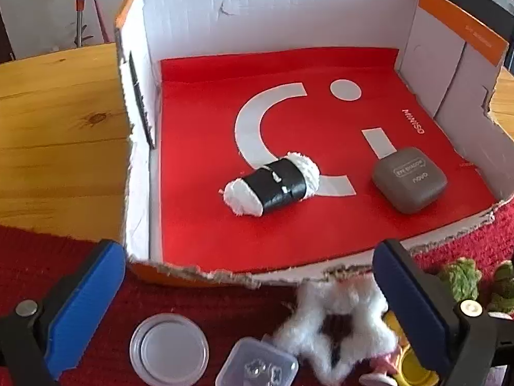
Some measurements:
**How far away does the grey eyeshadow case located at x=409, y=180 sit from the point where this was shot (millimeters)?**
198 mm

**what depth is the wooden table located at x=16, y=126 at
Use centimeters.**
27.0 cm

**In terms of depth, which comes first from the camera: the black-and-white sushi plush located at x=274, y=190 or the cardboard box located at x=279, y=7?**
The black-and-white sushi plush

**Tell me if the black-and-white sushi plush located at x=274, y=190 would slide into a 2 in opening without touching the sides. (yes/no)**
Yes

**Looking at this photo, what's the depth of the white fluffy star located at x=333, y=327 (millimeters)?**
143 mm

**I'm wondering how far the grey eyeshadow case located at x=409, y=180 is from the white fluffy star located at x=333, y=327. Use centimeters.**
11.3 cm

